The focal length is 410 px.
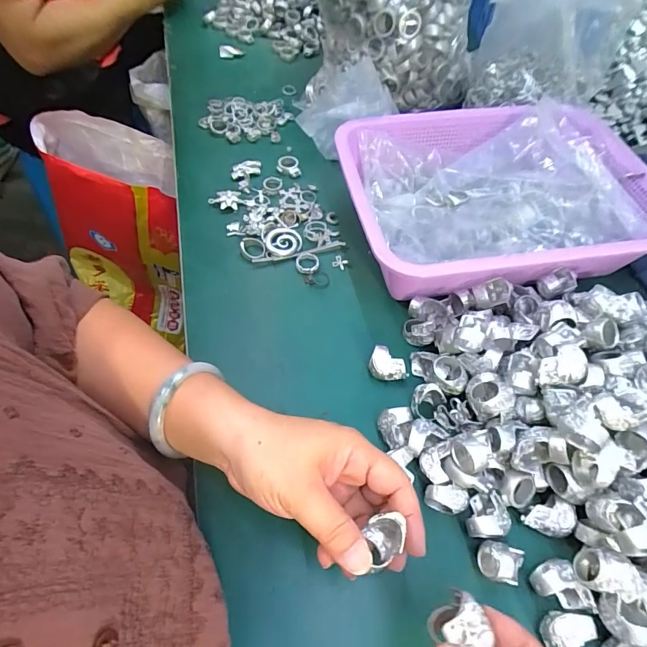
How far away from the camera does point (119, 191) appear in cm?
58.1

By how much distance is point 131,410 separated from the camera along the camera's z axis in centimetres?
27.5

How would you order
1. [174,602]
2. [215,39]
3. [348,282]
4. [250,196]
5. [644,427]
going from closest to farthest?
[174,602] → [644,427] → [348,282] → [250,196] → [215,39]

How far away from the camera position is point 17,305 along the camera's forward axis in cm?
24.2

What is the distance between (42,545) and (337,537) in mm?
136

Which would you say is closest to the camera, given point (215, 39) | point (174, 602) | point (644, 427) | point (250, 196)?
point (174, 602)

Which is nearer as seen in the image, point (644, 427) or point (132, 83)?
point (644, 427)

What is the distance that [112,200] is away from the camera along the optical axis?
1.981 feet

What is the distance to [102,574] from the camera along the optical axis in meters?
0.171

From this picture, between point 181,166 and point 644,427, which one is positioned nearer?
point 644,427

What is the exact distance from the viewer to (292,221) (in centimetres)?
46.1

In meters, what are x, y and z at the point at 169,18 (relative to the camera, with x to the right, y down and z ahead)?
(-0.267, -0.525, 0.699)

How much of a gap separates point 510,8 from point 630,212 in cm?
27.2

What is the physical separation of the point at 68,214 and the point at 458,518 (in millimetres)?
722

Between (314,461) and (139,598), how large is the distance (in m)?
0.106

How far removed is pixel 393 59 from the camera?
493 mm

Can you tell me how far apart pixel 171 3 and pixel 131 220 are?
1.362 feet

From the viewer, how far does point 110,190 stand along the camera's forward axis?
0.583m

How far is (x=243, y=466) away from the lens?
23.2cm

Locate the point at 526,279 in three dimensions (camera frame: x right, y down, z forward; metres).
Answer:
(0.195, -0.042, 0.400)

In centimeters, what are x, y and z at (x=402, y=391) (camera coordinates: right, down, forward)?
(6.9, 6.0, 35.8)

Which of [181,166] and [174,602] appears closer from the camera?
[174,602]

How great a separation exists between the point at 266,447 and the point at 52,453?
0.105 meters
